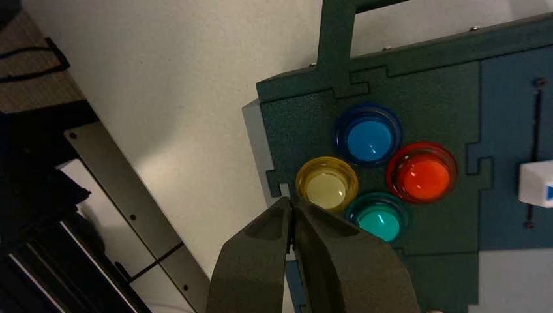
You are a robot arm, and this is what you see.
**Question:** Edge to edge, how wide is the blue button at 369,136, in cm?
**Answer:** About 2.0 centimetres

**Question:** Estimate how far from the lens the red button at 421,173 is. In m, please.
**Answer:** About 0.128 metres

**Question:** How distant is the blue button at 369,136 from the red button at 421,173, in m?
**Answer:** About 0.030 metres

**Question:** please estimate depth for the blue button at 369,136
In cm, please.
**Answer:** About 12.8 centimetres

